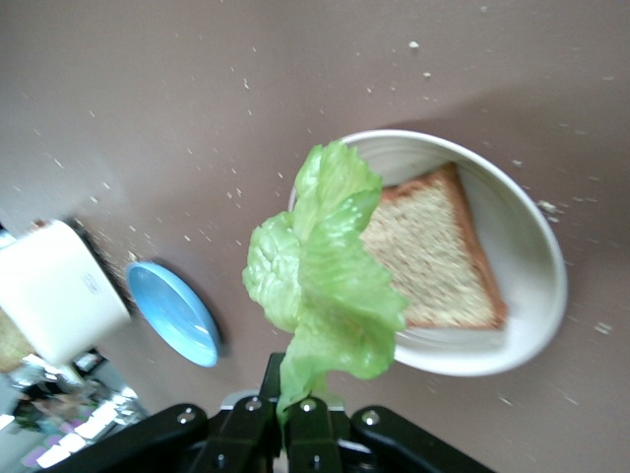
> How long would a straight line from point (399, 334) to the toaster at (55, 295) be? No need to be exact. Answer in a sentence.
Measured in 3D, the distance from point (399, 334) to the toaster at (55, 295) is 61 centimetres.
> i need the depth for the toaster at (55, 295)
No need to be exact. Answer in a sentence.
Along the camera's viewing axis, the toaster at (55, 295) is 64 centimetres out.
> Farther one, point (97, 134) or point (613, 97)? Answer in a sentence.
Given point (97, 134) and point (613, 97), the farther one from the lens is point (97, 134).
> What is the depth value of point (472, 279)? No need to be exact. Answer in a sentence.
The picture puts point (472, 279) at a depth of 24 centimetres.
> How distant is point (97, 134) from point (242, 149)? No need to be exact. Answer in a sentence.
In the real scene, point (242, 149) and point (97, 134) are separated by 25 centimetres, point to point.
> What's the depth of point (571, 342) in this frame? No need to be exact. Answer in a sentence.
The distance between the lens and point (571, 342) is 25 centimetres.
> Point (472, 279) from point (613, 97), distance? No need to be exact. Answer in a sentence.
The real-world distance between point (472, 279) and point (613, 97) is approximately 12 centimetres.
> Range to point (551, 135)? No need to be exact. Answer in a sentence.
From where the picture was taken, point (551, 135) is about 20 centimetres away.
